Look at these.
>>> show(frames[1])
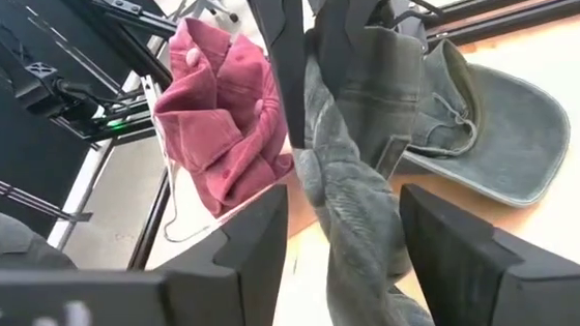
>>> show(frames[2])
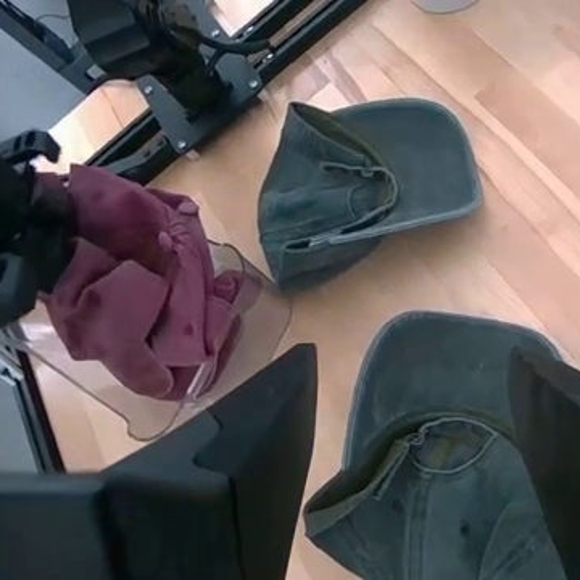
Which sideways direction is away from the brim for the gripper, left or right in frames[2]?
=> Left.
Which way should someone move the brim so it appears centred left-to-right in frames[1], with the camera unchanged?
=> Left.
